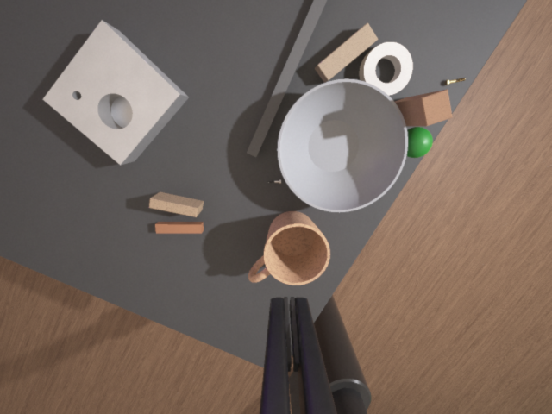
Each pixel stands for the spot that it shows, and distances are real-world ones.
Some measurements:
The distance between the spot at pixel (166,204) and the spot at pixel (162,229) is 5.3cm.
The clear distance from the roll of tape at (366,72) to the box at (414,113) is 1.0cm.
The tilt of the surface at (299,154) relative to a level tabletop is 41 deg.
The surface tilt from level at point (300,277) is 86 deg.
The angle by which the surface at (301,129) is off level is 43 deg.
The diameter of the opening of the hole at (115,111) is 4.0cm.
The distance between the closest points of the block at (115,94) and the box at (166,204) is 5.2cm.
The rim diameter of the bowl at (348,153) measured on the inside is 14.8cm.
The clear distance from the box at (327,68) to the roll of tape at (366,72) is 0.5cm.
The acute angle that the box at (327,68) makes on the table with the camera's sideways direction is 39 deg.
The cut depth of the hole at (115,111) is 3.1cm.
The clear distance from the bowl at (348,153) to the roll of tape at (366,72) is 2.0cm.
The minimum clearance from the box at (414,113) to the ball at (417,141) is 0.8cm.
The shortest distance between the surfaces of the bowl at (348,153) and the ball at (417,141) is 1.9cm.
